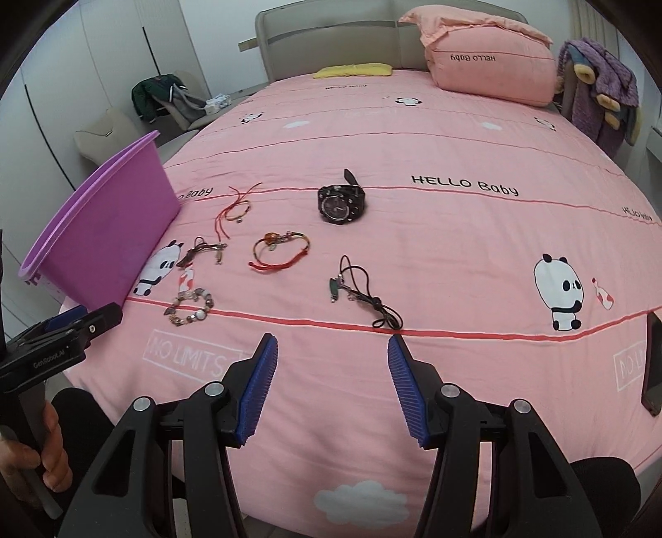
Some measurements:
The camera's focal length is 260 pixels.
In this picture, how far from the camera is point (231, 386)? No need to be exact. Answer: Approximately 80 mm.
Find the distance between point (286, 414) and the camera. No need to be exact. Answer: It's about 201 mm away.
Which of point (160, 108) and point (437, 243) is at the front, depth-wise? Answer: Point (437, 243) is closest.
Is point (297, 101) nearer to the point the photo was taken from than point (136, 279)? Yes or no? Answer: no
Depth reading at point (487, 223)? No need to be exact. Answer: Depth: 300 mm.
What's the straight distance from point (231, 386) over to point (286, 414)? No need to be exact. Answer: roughly 145 mm
